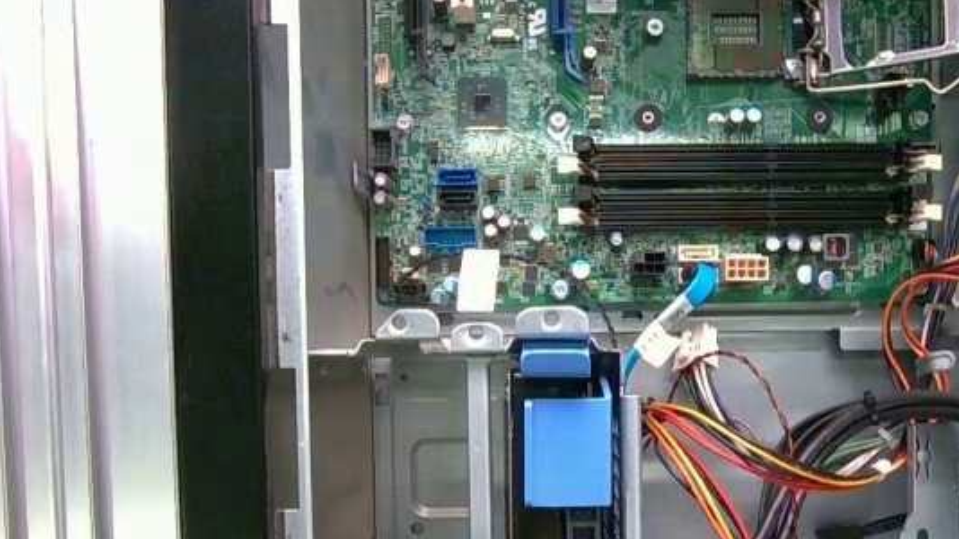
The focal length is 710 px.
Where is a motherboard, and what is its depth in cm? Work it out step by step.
Position in the image: (595, 112)
Opposite edges: (372, 123), (931, 123)
Size in pixels = 931 − 372 = 559 px
True size ≈ 24.4 cm
Depth = focal length × true size ÷ size in pixels = 710 × 24.4 ÷ 559 = 31.0 cm
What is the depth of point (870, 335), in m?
0.32
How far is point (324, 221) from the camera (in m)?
0.26
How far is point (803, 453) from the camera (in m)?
0.28
